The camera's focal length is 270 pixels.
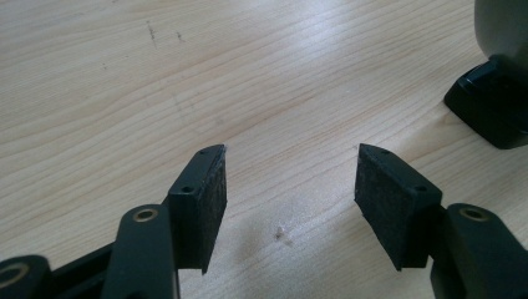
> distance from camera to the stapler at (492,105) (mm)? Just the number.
142
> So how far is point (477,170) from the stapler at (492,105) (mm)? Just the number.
35
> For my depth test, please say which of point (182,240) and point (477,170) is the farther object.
point (477,170)
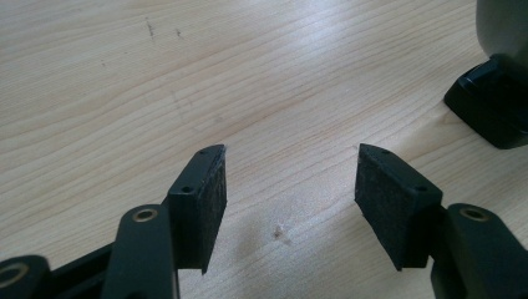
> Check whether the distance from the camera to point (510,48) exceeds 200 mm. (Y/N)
N.
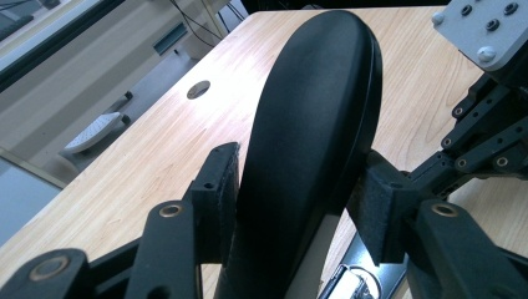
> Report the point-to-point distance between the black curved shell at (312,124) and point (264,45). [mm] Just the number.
460
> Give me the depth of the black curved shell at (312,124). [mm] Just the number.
79
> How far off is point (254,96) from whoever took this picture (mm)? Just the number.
411
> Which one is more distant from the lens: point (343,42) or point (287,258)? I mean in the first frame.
point (343,42)
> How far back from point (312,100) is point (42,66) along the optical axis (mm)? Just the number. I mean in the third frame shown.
1047
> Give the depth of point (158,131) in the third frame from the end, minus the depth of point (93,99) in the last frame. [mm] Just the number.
-1137
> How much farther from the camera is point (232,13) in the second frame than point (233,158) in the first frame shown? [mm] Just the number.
73
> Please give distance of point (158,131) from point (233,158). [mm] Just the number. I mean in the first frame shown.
55
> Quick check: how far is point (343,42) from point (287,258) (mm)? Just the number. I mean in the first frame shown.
159
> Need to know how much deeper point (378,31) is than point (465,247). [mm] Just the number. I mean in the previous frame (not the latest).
149
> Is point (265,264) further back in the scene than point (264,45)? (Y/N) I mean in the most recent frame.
N.
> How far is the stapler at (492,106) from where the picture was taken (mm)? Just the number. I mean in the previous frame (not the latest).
141
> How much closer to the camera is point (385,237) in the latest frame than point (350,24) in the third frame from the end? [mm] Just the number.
139
